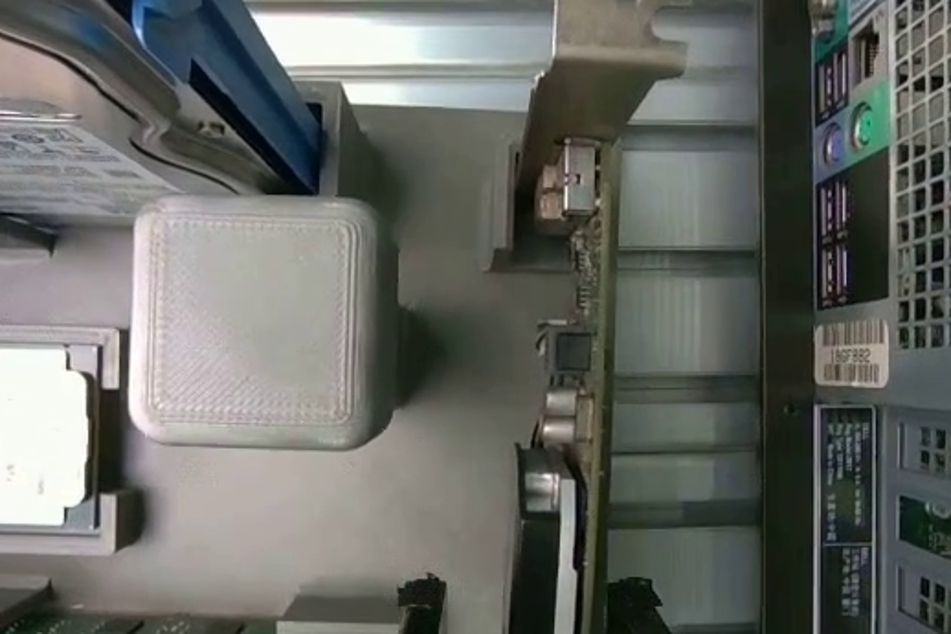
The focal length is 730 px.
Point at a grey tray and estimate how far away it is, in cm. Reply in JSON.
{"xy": [437, 462], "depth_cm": 22.2}
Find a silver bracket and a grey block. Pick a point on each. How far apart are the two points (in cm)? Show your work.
Silver bracket: pixel (601, 43), depth ≈ 10.1 cm
Grey block: pixel (265, 317), depth ≈ 7.9 cm
Difference across the image ≈ 5.7 cm
Depth difference = 10.1 − 7.9 = 2.2 cm
Distance = √(difference across the image² + depth difference²) = √(5.7² + 2.2²) = 6.1 cm
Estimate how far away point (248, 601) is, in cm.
21.9
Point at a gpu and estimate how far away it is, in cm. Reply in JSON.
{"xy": [544, 520], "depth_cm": 14.7}
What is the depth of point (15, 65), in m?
0.096
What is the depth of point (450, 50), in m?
0.224
